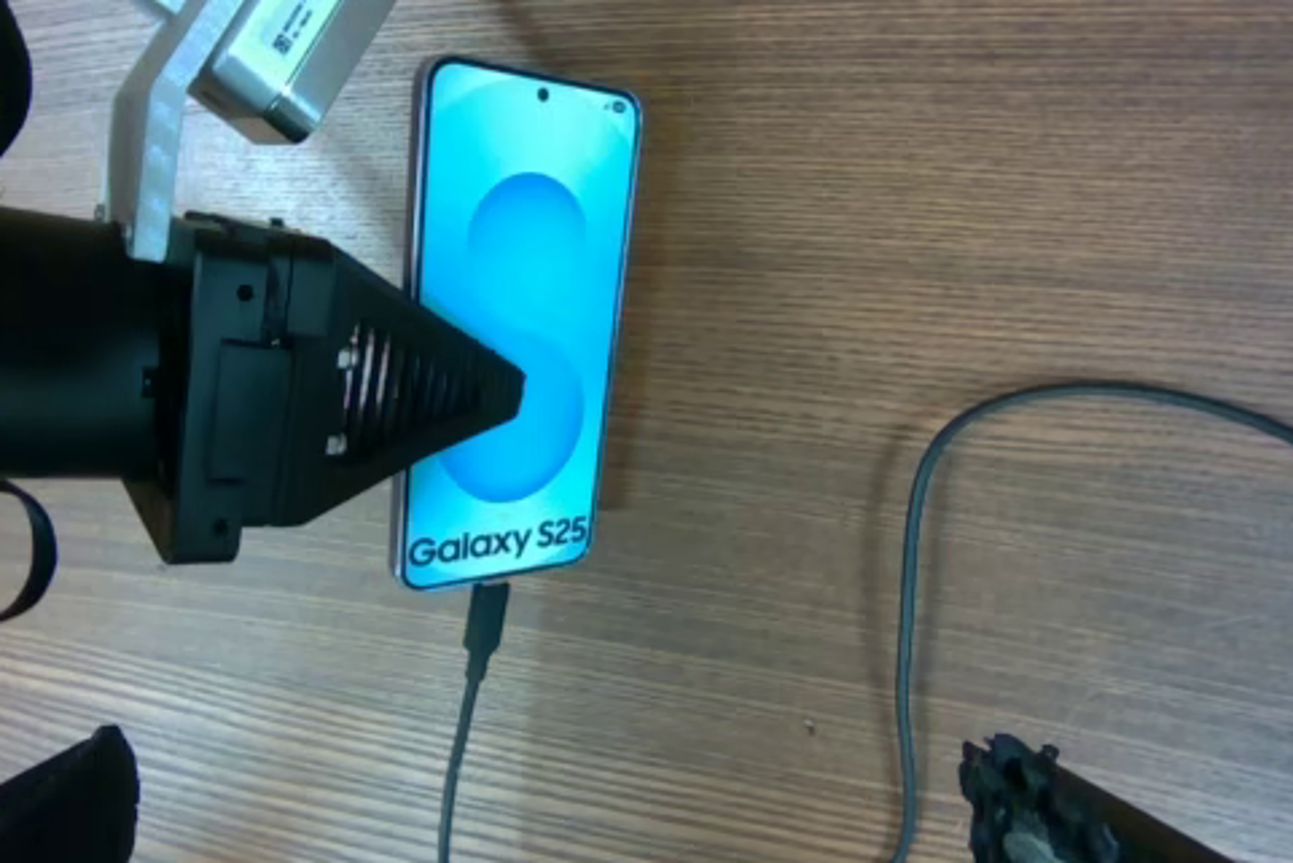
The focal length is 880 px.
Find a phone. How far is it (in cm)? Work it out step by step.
Location: (525, 135)
Edge pixels: (499, 576), (531, 74)
Span in pixels = √((531 − 499)² + (576 − 74)²) = 503 px
Physical span ≈ 14.4 cm
Depth = focal length × physical span / span in pixels = 880 × 14.4 / 503 = 25.2 cm
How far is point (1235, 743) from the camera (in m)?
0.27
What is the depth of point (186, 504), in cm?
17.0
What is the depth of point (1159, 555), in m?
0.26
